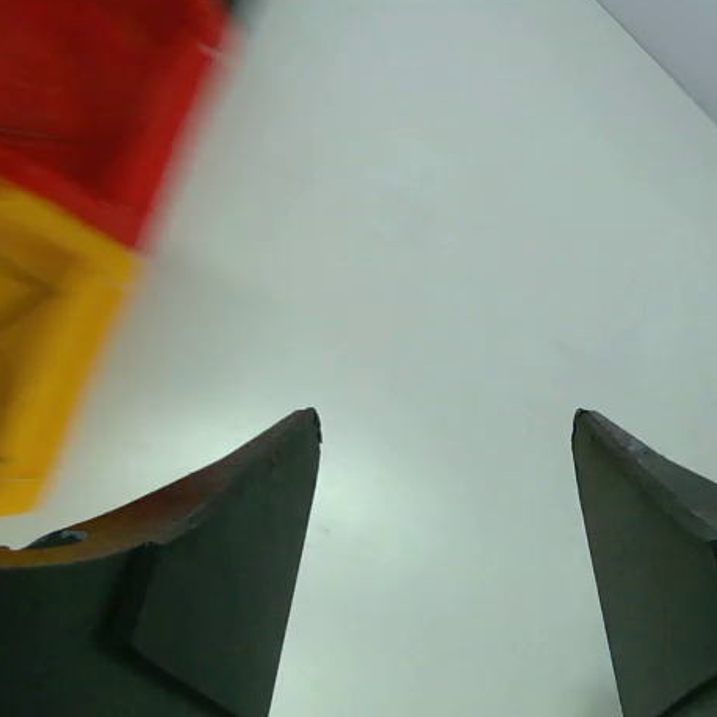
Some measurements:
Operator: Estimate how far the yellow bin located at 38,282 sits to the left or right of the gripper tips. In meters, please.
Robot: 0.171 to the left
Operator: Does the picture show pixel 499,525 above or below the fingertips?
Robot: below
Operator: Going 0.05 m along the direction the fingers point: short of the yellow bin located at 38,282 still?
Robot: yep
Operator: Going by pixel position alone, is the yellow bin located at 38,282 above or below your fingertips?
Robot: above
